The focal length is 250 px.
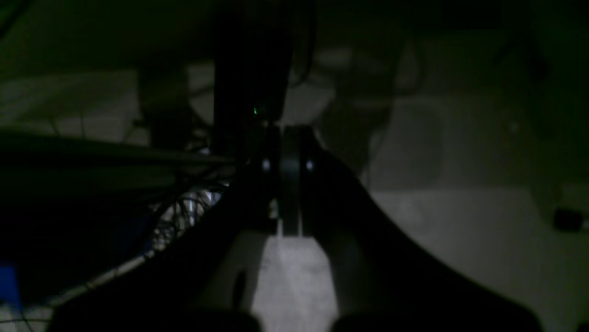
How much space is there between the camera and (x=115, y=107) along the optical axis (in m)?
0.346

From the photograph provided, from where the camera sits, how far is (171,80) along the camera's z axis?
34.6 cm

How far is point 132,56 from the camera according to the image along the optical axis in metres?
0.344

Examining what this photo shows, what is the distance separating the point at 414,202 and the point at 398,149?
0.248 ft

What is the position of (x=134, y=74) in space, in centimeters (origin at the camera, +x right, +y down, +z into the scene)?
(-22.0, -12.6, 34.5)

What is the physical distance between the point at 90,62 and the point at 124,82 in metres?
0.052

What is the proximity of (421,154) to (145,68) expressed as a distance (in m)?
0.395

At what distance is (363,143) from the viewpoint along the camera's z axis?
34.0cm

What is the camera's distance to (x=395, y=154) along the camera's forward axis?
13.42 inches

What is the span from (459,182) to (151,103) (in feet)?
1.432

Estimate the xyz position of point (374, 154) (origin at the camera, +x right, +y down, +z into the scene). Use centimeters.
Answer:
(10.8, -1.6, 34.1)

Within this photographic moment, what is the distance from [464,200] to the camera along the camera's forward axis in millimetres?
343

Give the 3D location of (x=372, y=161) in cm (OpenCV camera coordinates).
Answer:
(10.6, -0.7, 34.1)

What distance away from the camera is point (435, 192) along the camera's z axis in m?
0.342

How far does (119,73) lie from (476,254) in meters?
0.550

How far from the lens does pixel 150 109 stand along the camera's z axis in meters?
0.347

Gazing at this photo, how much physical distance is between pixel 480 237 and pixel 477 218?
2.6cm

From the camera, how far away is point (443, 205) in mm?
343
